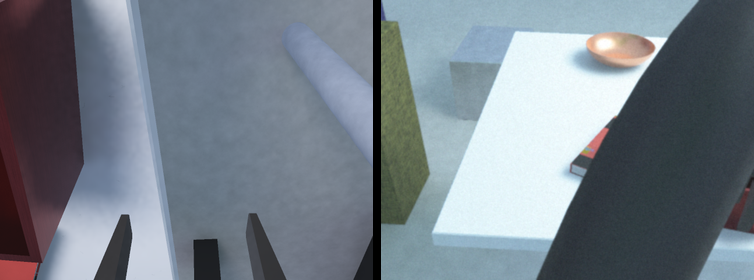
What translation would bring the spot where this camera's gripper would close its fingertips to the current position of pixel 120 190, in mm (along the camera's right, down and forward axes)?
(-54, 6, 121)

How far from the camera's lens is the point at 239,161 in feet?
4.353

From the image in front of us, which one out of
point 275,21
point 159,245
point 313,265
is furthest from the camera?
point 313,265

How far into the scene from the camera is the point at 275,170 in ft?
4.443

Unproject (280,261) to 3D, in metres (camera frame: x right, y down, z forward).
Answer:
(0.526, 0.679, 1.750)

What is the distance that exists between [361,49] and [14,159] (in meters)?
1.167

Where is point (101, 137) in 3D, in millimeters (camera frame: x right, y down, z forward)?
(-60, -2, 220)

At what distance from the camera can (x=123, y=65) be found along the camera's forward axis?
18.9cm

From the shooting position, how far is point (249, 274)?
1822mm

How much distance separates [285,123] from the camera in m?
1.214

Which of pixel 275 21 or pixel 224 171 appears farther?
pixel 224 171

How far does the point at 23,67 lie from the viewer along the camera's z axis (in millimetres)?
122

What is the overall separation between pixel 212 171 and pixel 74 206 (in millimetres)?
1123

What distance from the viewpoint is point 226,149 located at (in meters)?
1.291

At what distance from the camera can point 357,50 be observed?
41.12 inches

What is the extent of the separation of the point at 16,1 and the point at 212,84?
103.0cm

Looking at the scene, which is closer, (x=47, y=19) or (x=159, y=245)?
(x=47, y=19)

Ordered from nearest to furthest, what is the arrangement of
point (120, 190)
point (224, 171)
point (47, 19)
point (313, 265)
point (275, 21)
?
point (47, 19), point (120, 190), point (275, 21), point (224, 171), point (313, 265)

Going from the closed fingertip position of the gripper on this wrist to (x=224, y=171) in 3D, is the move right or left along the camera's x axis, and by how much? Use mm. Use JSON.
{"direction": "right", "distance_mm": 165}

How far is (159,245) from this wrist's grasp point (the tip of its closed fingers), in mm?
177

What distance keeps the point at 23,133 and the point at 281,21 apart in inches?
39.73

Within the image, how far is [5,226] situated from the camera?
17.6cm

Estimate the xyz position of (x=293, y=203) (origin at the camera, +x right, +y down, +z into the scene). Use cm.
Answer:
(50.4, 29.8, 147.5)

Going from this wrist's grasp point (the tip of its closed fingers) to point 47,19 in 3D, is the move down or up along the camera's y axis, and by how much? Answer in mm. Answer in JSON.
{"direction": "up", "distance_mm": 89}

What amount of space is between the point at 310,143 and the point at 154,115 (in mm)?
1160

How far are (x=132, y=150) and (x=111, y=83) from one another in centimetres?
5.4
